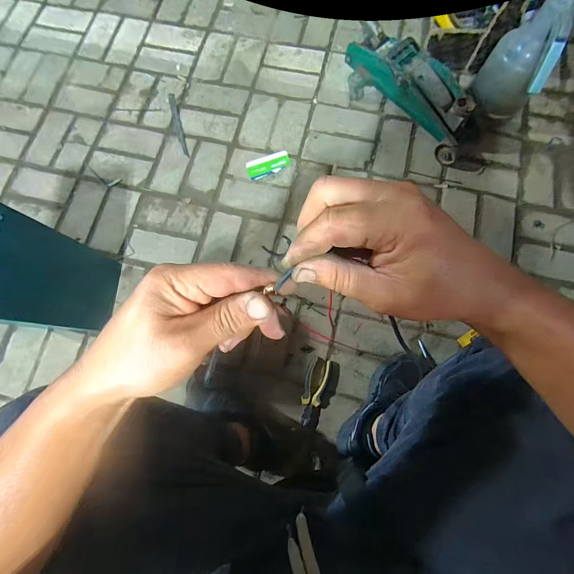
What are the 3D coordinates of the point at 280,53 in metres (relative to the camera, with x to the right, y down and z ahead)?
(-0.019, -0.722, 0.905)

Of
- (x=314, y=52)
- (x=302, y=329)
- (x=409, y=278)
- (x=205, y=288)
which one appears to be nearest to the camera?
(x=409, y=278)

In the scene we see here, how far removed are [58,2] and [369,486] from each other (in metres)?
1.578

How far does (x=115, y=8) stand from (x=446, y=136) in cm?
111.2

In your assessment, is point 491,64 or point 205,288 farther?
point 491,64

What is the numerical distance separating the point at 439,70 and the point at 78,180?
1.003 metres

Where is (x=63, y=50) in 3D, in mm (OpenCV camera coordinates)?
(-698, -741, 914)

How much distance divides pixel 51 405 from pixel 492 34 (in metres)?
1.141

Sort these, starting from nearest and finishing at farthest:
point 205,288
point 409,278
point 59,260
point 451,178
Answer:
point 409,278 → point 205,288 → point 59,260 → point 451,178

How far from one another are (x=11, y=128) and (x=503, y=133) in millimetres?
1382

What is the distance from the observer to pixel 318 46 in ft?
2.981

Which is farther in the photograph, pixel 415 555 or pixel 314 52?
pixel 314 52

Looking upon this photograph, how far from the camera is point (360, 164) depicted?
80.7cm

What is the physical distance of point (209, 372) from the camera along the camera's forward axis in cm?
69.1

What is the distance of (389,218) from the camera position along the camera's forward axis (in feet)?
0.472

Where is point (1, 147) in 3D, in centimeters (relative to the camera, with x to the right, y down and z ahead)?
(-81.6, -39.9, 83.6)

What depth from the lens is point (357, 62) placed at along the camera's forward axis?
790mm

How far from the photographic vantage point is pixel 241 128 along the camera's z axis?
84.6cm

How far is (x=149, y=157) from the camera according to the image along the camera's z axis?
2.718ft

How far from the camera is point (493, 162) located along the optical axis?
2.563 ft

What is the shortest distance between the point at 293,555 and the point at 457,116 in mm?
898

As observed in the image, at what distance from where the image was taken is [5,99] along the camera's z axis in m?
0.870

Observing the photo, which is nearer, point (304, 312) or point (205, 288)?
point (205, 288)
